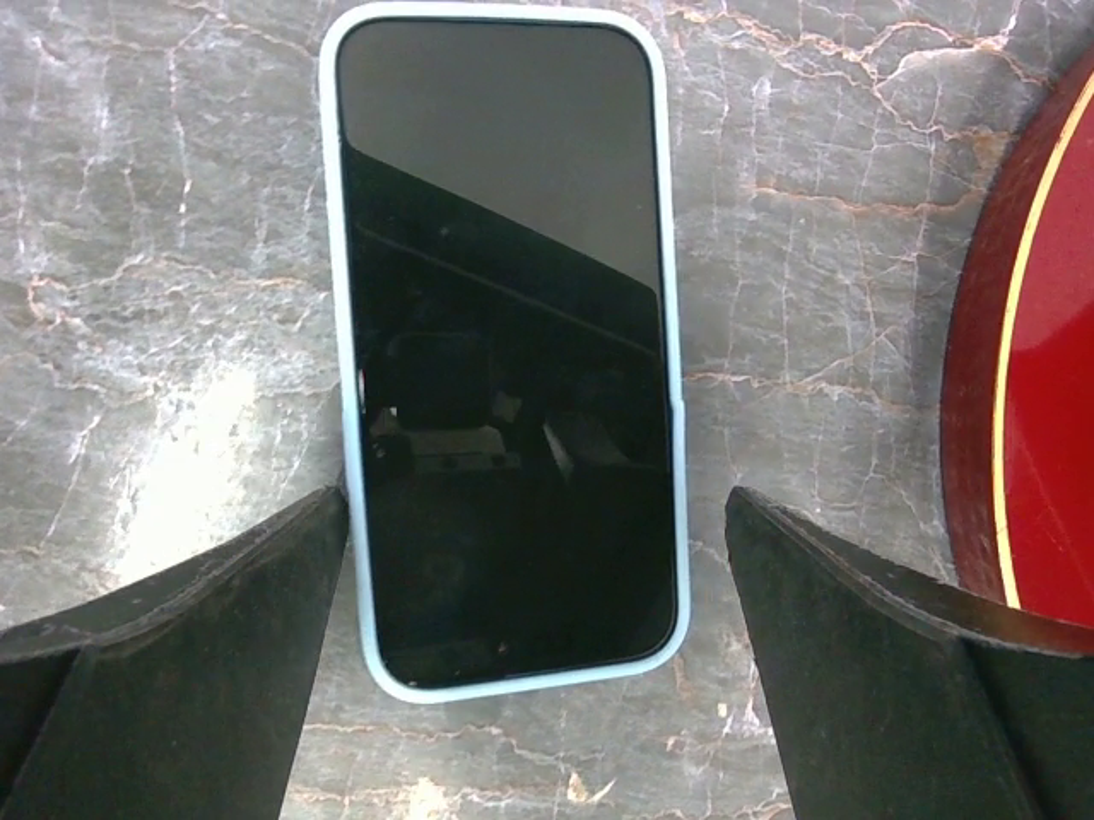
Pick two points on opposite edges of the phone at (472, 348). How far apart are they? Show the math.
Physical span ≈ 7.5 cm
Edge pixels: (341, 356), (678, 337)
Span in the image = √((678 - 341)² + (356 - 337)²) = 338 px
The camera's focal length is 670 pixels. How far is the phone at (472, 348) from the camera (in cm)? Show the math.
Depth = focal length × physical span / span in the image = 670 × 7.5 / 338 = 14.9 cm
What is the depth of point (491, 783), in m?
0.16
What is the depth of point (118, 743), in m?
0.07
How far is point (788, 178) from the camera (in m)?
0.17
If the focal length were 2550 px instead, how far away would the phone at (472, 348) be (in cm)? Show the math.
Depth = focal length × physical span / span in the image = 2550 × 7.5 / 338 = 56.6 cm
